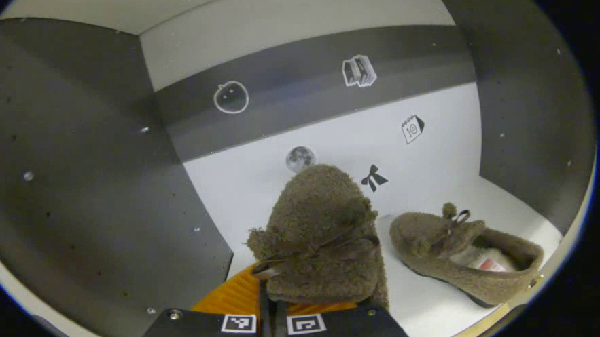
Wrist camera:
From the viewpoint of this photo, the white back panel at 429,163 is 248 mm away.
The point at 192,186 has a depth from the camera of 215 mm.
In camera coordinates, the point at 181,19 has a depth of 153 mm.
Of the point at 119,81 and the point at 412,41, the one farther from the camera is the point at 412,41.
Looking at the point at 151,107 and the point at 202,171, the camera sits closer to the point at 151,107.
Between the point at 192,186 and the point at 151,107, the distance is 106 mm.
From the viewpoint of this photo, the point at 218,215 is 233 mm away.
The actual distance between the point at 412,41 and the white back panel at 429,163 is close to 173 mm.
